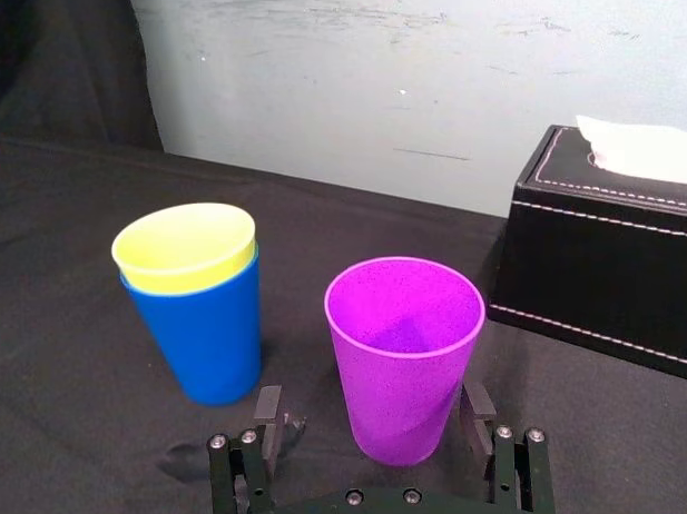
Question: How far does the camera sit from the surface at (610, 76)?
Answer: Approximately 522 millimeters.

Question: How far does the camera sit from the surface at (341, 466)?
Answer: Approximately 202 millimeters.

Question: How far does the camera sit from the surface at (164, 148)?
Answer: Approximately 989 millimeters.

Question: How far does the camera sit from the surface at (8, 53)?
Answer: Approximately 707 millimeters.

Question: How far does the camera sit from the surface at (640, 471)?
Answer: Approximately 197 millimeters.

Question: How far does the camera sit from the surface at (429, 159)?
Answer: Approximately 685 millimeters.

